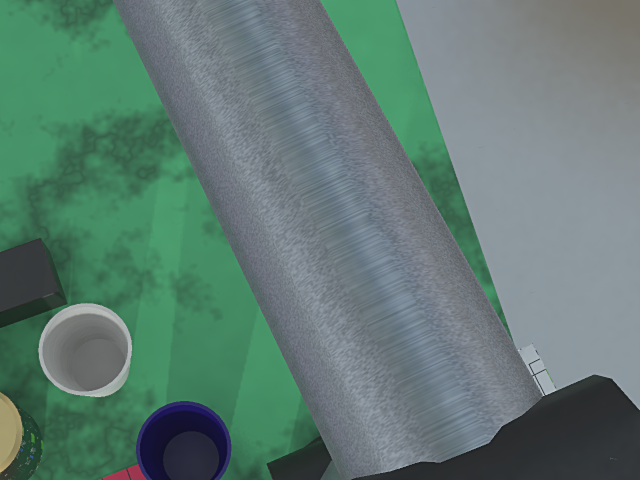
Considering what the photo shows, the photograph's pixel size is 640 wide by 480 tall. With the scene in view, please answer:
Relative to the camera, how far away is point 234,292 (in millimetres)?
1430

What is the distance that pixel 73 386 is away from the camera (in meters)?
1.371

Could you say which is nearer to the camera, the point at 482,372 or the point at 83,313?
the point at 482,372

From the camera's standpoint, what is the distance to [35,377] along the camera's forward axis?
1412 mm

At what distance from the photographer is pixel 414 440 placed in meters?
0.602

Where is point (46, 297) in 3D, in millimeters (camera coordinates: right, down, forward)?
(-225, 47, 1378)

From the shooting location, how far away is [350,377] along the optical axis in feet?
2.042

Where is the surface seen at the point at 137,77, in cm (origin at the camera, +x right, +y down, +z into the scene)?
(-16.1, -14.3, 147.4)

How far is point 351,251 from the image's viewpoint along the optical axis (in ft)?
2.099

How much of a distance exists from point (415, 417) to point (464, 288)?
0.206 feet

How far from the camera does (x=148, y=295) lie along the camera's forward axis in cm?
142.9

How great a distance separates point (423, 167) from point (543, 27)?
0.727 m

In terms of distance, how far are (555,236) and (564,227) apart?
1.6 cm

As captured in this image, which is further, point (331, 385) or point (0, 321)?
point (0, 321)

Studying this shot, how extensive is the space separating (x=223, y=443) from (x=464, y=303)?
2.409 feet

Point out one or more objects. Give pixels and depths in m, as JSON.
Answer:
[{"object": "cup", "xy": [183, 443], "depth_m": 1.395}]

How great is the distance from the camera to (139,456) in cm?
131.0

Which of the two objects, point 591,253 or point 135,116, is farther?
point 591,253
